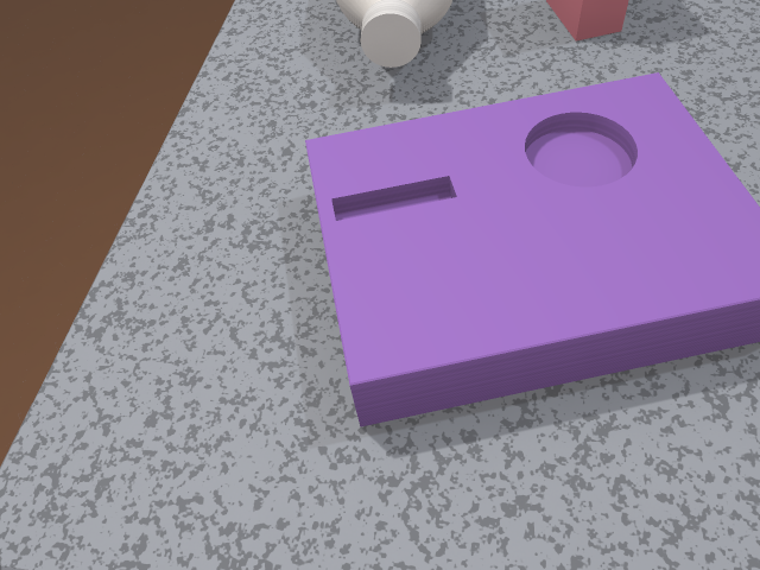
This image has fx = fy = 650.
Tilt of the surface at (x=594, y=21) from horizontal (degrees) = 90 degrees
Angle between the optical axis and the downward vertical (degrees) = 37 degrees
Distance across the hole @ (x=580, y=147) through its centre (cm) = 5 cm
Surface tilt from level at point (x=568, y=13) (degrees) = 90 degrees
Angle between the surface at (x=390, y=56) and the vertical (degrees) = 0 degrees
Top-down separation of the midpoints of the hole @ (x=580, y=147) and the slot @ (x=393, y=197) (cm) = 8 cm
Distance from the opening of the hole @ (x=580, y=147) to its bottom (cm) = 1 cm
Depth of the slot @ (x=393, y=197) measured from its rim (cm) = 1 cm
